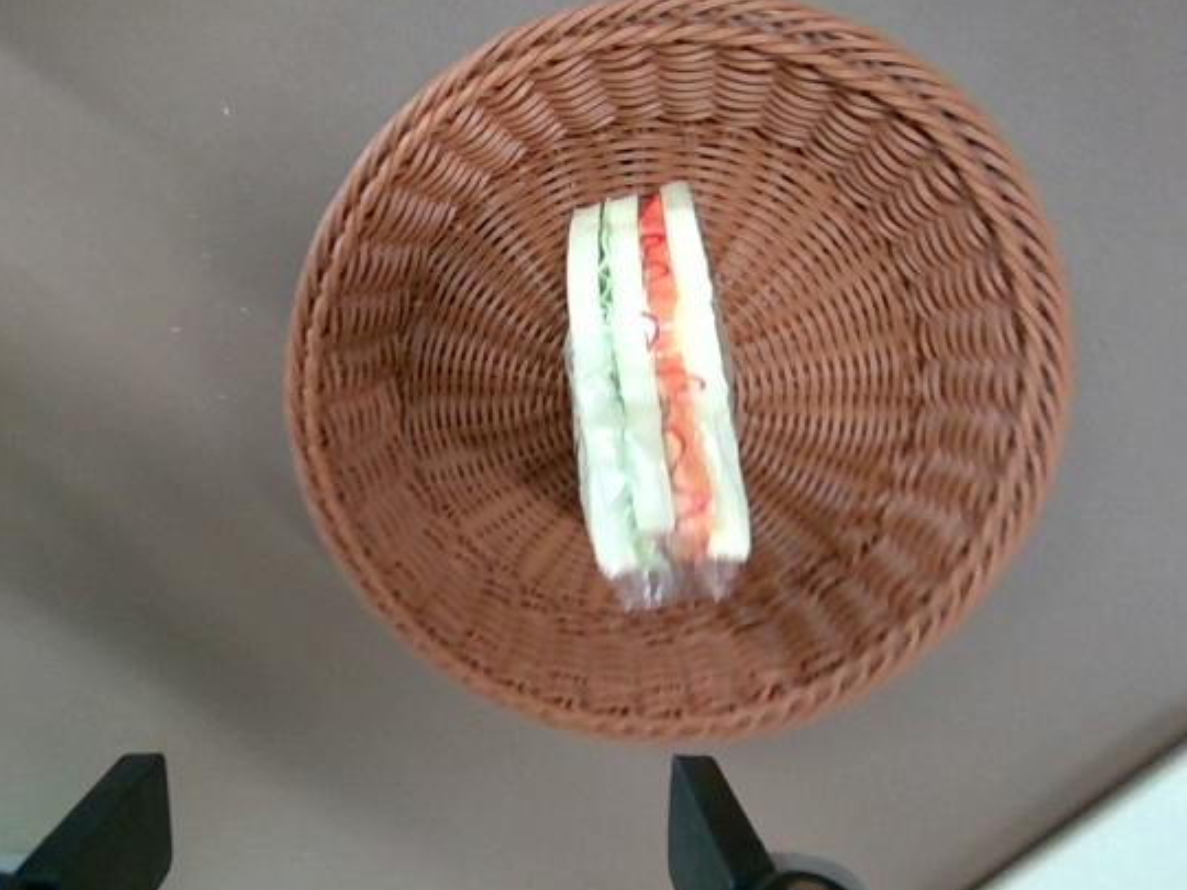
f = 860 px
### Measure the width of the round reddish-brown wicker basket seen at (x=886, y=269) from the image. Use millimeters.
Roughly 284 millimetres.

